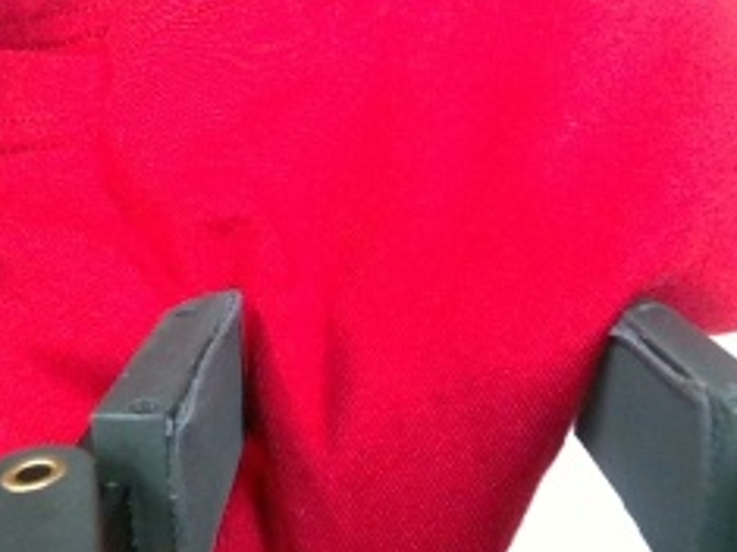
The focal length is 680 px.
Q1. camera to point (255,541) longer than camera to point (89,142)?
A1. No

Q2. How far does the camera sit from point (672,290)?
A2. ~0.091 m

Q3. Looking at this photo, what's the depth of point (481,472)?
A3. ~0.083 m

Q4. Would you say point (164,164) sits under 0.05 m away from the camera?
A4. No

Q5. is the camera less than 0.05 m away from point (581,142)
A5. No

